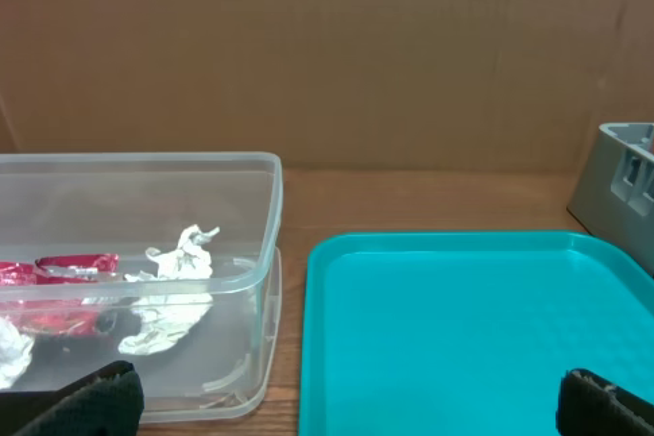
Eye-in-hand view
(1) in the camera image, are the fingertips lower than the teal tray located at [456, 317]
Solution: Yes.
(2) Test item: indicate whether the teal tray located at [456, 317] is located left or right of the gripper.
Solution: To bring the tool in line with the teal tray located at [456, 317], nudge it right.
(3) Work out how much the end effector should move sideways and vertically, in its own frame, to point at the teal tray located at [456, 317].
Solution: Aligning the claw with the teal tray located at [456, 317] in the end effector's frame takes 8.5cm right and 14.9cm down.
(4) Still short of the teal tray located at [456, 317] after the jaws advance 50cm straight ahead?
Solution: no
